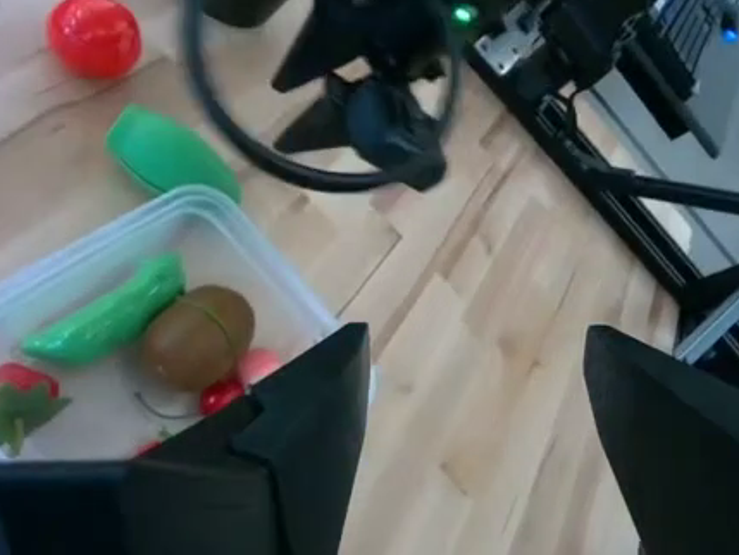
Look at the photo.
[request] Sliding the camera sideways to get the brown kiwi ball at (195, 340) out of the shot quickest, which way should it move, left or right?
[a] left
[b] right
[reply] b
[request] To push the red ball at (92, 23) off the nearer of the photo's left and right edges, which side of it do I poke, left or right?
[a] left
[b] right
[reply] b
